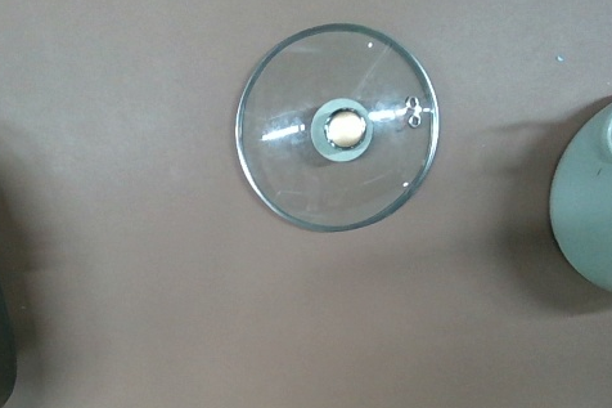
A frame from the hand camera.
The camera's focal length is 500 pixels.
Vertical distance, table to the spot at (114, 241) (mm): 0
